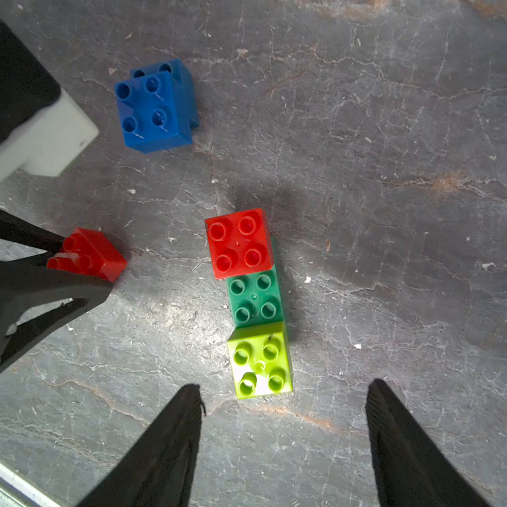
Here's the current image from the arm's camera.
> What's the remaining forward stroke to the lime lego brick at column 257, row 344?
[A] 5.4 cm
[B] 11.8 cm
[A] 5.4 cm
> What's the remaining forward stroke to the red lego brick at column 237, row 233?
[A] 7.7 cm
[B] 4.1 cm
[A] 7.7 cm
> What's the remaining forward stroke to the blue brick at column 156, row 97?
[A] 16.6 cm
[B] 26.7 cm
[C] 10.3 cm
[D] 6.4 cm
[C] 10.3 cm
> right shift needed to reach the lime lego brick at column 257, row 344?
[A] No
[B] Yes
[A] No
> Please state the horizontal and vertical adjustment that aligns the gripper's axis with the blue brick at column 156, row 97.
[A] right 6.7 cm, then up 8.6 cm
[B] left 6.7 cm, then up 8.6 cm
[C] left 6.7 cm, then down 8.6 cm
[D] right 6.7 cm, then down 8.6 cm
[B] left 6.7 cm, then up 8.6 cm
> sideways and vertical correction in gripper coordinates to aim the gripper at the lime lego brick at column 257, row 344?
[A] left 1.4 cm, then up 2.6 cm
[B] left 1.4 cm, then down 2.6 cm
[B] left 1.4 cm, then down 2.6 cm
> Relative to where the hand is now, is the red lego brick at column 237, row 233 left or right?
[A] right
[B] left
[B] left
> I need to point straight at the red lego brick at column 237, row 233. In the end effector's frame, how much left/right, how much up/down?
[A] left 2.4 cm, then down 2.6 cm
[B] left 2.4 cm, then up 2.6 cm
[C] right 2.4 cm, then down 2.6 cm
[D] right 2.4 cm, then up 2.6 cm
[B] left 2.4 cm, then up 2.6 cm
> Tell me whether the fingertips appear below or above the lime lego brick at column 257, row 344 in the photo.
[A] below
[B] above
[A] below
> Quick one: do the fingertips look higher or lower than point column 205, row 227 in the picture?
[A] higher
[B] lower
[B] lower
